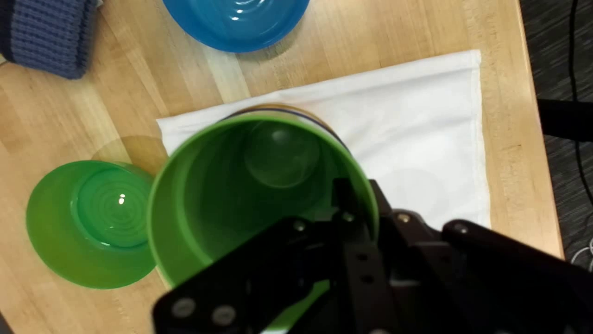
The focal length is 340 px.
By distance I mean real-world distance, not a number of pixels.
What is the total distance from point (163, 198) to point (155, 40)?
0.218m

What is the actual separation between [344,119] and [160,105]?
0.585ft

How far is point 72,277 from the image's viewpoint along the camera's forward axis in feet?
1.018

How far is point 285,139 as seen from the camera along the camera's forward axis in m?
0.270

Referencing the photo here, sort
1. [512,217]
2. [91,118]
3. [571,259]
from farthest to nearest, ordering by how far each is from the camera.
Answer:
1. [571,259]
2. [512,217]
3. [91,118]

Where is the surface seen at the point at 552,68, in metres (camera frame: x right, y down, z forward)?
(0.975, -0.375, 1.296)

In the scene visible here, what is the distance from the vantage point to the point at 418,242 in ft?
0.343

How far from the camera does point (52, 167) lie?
0.340m

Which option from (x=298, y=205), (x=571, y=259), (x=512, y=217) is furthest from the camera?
(x=571, y=259)

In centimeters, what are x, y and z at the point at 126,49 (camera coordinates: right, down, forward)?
(-16.0, -11.0, 31.8)

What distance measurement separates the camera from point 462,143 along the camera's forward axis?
337 mm

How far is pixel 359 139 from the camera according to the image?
334 millimetres

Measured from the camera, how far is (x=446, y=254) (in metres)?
0.098

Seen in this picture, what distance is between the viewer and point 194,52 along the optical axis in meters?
0.318

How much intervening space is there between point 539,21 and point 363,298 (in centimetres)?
158.4

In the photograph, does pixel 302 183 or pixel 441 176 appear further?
pixel 441 176

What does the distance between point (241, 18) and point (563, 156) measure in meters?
1.576

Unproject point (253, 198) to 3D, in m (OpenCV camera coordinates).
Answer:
(-0.032, 0.023, 0.251)

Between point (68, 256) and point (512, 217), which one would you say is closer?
point (68, 256)

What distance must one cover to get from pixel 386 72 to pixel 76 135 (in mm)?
307

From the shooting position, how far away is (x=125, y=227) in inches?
13.45

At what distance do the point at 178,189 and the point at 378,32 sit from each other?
0.236 metres

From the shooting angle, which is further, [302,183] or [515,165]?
[515,165]
